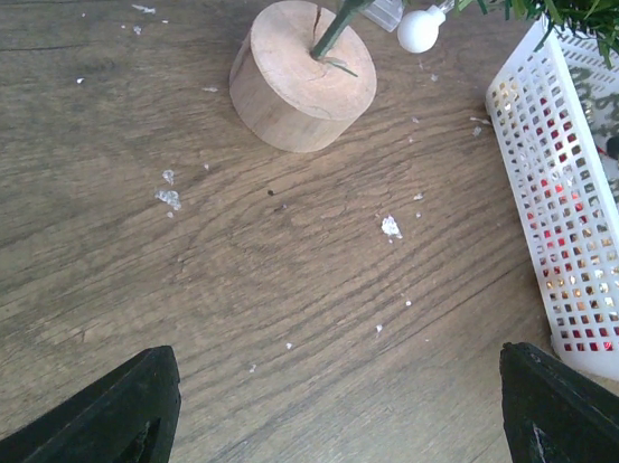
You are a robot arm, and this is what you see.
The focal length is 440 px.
Q: In terms of width, is the white ball smaller than 30mm?
A: Yes B: No
A: A: Yes
Q: Horizontal centring check: should the white ball move left or right, with the camera held still?
A: left B: right
A: A: left
